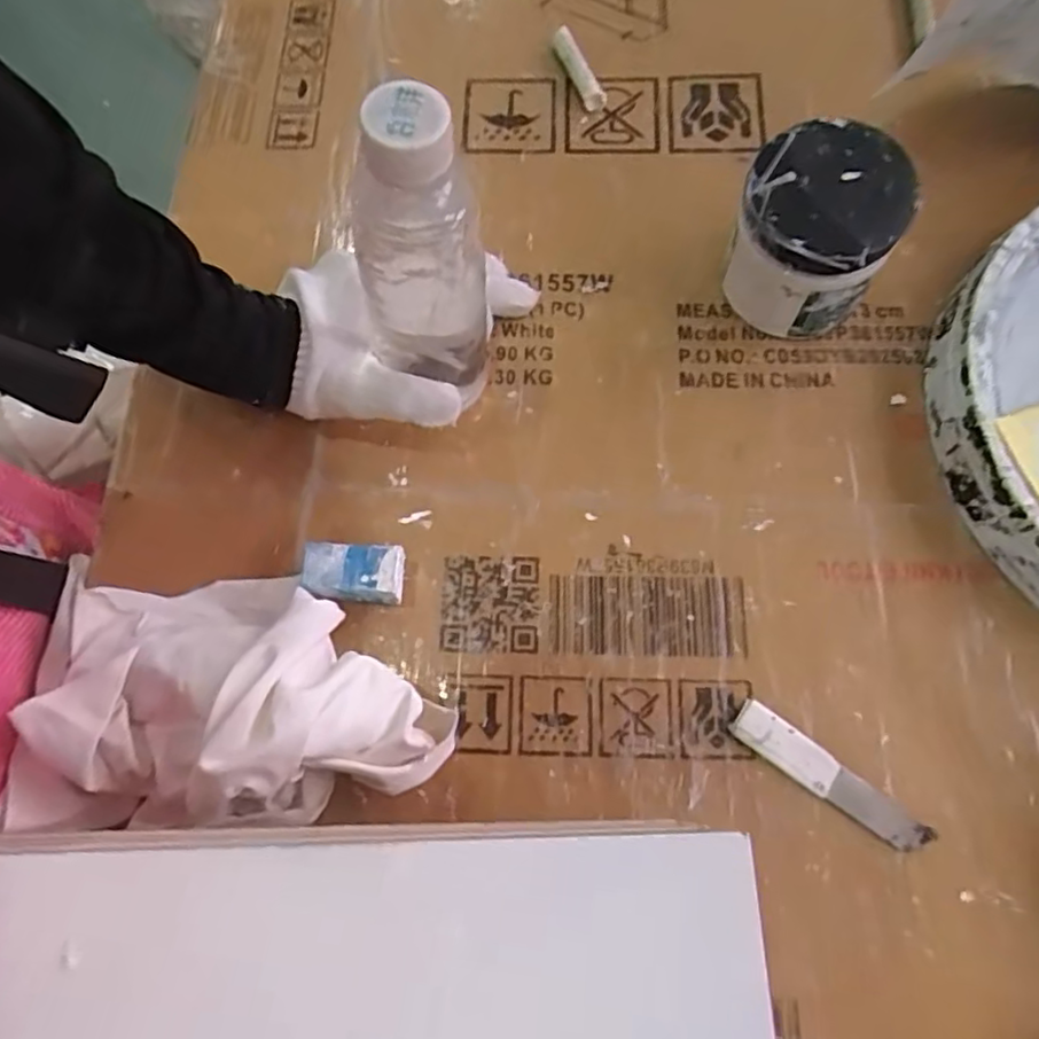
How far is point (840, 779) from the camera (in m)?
0.346
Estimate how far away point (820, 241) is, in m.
0.359
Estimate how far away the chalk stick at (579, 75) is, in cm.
48.5
